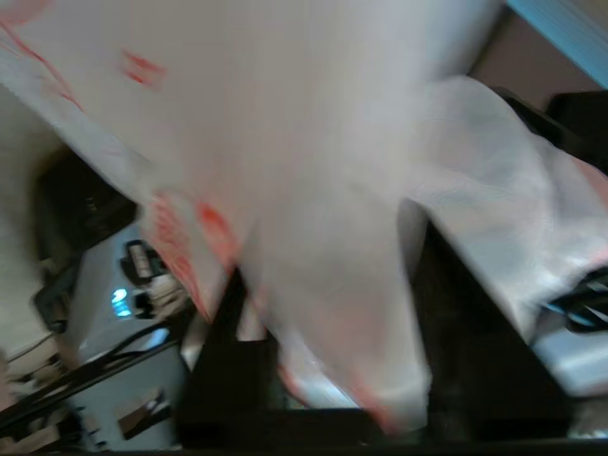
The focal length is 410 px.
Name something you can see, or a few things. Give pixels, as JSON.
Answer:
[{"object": "bag film", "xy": [335, 190]}]

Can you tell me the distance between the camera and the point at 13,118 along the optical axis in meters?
0.590

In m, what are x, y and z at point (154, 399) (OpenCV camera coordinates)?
(-0.168, 0.193, 0.457)

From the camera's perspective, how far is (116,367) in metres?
0.422

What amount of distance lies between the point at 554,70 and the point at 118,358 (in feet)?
3.938

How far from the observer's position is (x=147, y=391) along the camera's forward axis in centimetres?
44.7

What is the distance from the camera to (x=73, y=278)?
59.2 cm

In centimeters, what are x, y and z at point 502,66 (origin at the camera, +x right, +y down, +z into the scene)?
(57.6, -46.8, 119.1)

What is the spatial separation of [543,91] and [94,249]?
3.801ft

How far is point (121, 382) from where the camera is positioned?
42.6 cm

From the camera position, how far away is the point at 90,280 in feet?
1.963

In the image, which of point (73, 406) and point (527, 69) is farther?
point (527, 69)

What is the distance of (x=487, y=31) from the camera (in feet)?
3.855

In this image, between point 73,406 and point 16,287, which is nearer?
point 73,406

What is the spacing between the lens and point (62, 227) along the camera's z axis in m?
0.579

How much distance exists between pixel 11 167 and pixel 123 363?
0.430m

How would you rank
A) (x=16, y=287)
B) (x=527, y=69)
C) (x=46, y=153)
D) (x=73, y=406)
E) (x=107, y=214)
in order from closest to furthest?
(x=73, y=406) → (x=107, y=214) → (x=46, y=153) → (x=16, y=287) → (x=527, y=69)

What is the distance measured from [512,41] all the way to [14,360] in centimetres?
164.5
